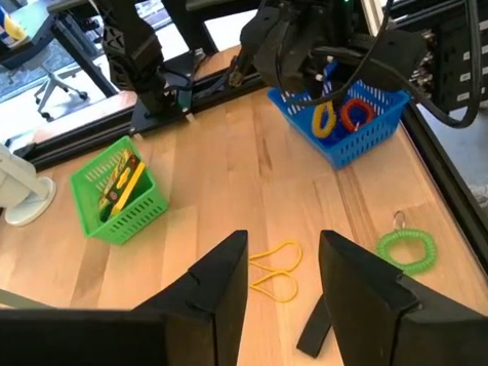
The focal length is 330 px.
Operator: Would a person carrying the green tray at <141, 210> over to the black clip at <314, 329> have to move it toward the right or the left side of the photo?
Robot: right
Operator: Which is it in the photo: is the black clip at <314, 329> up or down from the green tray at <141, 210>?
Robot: down
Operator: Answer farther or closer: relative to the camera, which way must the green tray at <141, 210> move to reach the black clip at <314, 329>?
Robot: closer
